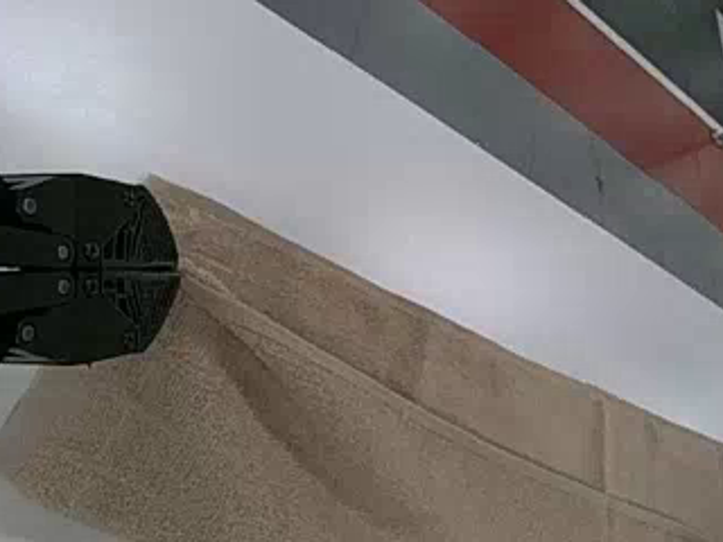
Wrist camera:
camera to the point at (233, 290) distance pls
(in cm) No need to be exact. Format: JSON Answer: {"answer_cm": 30}
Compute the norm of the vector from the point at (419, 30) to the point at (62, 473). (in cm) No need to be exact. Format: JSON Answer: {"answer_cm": 196}
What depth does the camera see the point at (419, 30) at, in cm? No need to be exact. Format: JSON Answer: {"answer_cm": 187}
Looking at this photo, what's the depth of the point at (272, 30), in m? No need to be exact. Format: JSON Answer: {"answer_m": 0.38}
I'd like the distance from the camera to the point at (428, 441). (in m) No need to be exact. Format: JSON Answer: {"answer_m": 0.34}
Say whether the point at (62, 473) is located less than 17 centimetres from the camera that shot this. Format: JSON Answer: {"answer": false}
